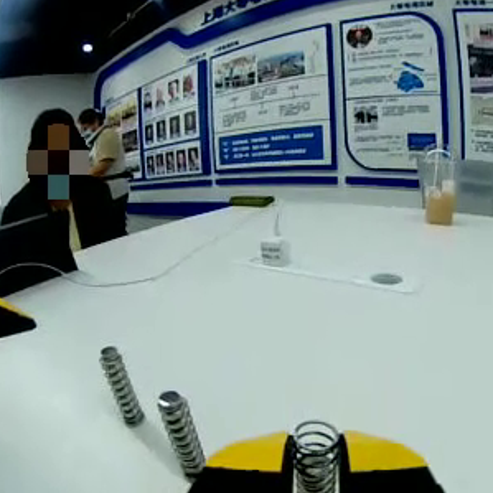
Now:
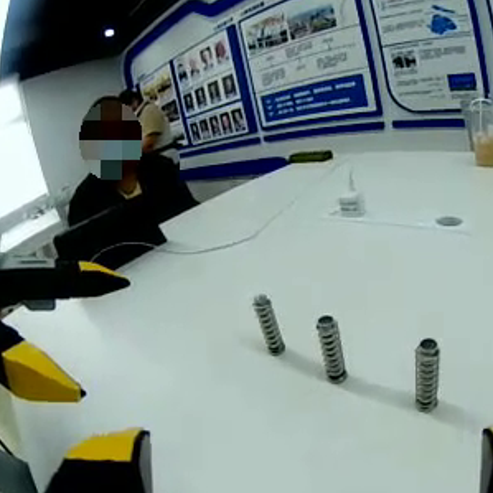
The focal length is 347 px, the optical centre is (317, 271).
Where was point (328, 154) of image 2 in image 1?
[270, 199]
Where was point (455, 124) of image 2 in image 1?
[410, 185]
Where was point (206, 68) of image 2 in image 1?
[172, 101]
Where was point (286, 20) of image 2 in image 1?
[256, 62]
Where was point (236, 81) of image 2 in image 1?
[197, 119]
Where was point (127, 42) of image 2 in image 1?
[103, 61]
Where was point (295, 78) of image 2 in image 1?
[256, 122]
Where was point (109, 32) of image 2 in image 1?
[88, 47]
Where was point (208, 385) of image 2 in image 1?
[48, 448]
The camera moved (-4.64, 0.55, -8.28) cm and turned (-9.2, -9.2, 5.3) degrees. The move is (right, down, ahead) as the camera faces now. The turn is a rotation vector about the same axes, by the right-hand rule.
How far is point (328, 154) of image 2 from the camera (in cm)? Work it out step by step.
Same point in image 1: (270, 199)
Lens distortion: too large to triangulate
Depth by eye ≈ 115.4 cm
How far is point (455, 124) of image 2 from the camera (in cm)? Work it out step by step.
Same point in image 1: (410, 185)
Lens distortion: too large to triangulate
Depth by eye ≈ 195.6 cm
